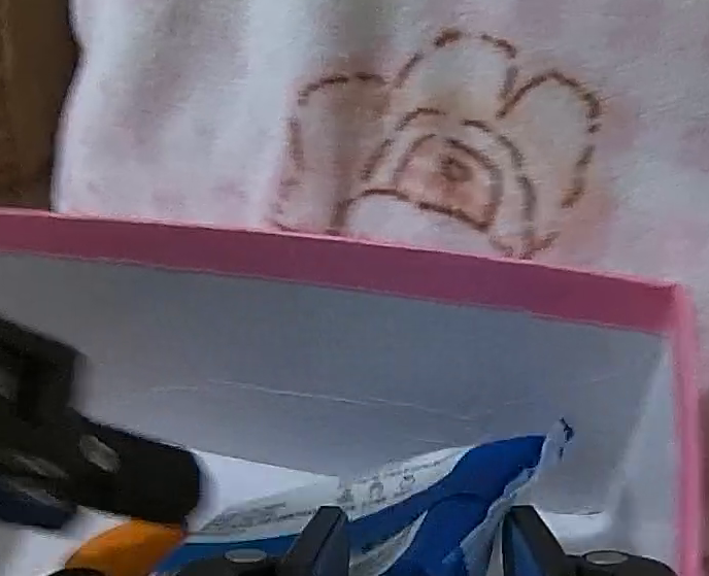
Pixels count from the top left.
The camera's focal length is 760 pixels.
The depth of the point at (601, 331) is 18.0 cm.
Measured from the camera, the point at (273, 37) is 23.4 cm away.
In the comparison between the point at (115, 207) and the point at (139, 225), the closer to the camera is the point at (139, 225).
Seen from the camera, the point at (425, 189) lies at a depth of 22.6 cm.
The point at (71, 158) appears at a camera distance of 30.4 cm.
